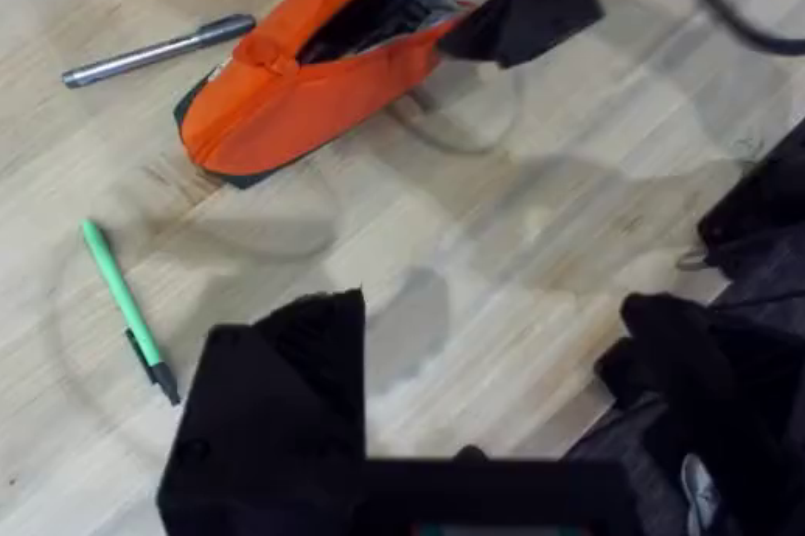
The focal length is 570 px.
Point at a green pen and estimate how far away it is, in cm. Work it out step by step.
Position in the image: (126, 306)
Edges: (85, 221), (173, 404)
Apparent size = √((173 − 85)² + (404 − 221)²) = 203 px
True size ≈ 14.4 cm
Depth = focal length × true size / apparent size = 570 × 14.4 / 203 = 40.4 cm
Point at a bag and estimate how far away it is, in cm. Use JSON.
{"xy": [300, 92], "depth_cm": 36.5}
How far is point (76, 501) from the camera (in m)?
0.396
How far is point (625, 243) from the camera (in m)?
0.520
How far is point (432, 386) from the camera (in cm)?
46.8
